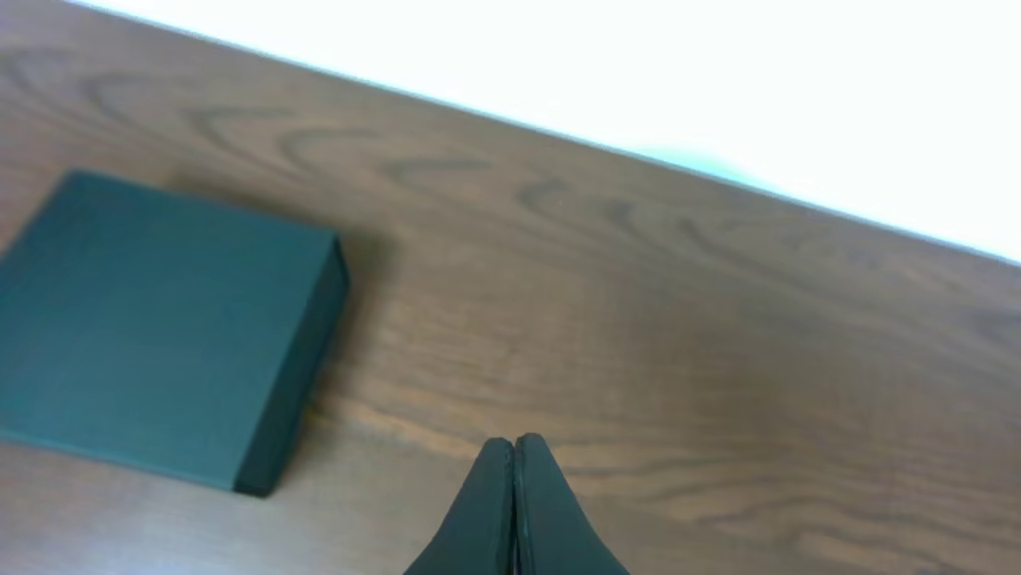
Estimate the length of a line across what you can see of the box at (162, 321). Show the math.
Actual size ≈ 18.3 cm
Opposite edges: (129, 466), (192, 198)
Size in pixels = √((192 − 129)² + (466 − 198)²) = 275 px
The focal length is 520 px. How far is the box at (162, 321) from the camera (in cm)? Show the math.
Depth = focal length × actual size / size in pixels = 520 × 18.3 / 275 = 34.6 cm
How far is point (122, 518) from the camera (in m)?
0.355
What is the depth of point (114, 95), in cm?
50.9
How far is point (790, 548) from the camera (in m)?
0.404
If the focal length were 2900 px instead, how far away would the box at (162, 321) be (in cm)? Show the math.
Depth = focal length × actual size / size in pixels = 2900 × 18.3 / 275 = 193.0 cm
